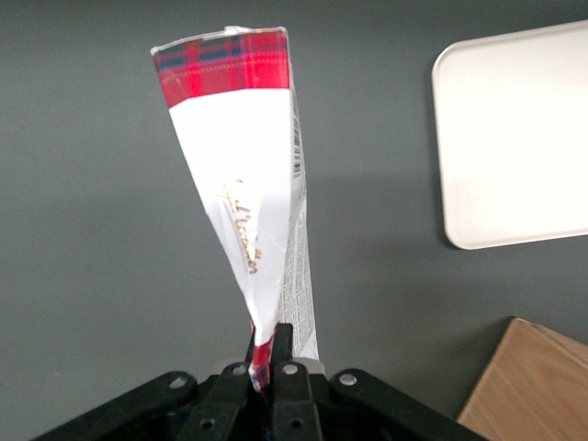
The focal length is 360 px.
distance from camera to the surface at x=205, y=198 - 12.7 centimetres
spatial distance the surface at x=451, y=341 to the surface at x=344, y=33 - 45.1 centimetres
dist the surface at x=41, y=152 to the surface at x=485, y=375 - 70.7 centimetres
